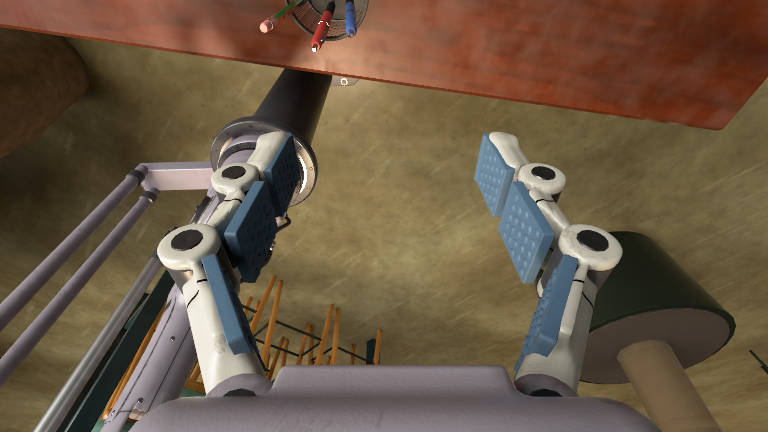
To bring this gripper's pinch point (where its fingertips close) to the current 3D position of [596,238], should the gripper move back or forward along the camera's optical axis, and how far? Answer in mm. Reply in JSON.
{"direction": "back", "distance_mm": 48}

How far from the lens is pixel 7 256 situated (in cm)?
201.4

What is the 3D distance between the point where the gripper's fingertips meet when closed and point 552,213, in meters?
0.064

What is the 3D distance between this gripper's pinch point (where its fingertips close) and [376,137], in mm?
1414

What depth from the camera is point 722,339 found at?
5.429 feet

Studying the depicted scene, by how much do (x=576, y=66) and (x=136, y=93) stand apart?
1.587 meters

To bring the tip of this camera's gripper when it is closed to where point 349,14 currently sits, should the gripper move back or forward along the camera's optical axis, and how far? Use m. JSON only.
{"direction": "forward", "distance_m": 0.196}

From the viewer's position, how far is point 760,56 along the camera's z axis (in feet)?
1.495

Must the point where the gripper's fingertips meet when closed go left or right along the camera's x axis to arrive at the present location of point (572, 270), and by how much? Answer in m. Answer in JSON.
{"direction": "right", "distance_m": 0.045}

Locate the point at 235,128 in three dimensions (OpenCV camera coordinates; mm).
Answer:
(-221, -130, 510)

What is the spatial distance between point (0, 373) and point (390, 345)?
2516 millimetres

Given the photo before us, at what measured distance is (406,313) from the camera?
2.400 m

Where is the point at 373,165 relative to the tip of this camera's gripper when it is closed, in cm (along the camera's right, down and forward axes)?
(-5.1, -21.8, 147.0)

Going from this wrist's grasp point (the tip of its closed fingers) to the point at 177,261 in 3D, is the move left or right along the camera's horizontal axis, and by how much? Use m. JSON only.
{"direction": "left", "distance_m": 0.053}

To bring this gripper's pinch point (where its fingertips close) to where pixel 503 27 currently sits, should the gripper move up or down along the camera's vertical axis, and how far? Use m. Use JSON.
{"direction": "up", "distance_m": 0.219}

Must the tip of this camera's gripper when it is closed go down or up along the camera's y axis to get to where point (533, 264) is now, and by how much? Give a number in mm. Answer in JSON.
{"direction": "down", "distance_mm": 33}

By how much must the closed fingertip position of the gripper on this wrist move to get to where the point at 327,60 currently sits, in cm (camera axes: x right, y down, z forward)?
(-7.7, -18.9, 31.9)

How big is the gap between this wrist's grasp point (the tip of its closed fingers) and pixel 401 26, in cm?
36.7

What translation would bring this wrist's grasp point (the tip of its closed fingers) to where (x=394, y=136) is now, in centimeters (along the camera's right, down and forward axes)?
(4.5, -33.1, 137.2)

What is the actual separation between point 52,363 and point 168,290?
7.133 feet
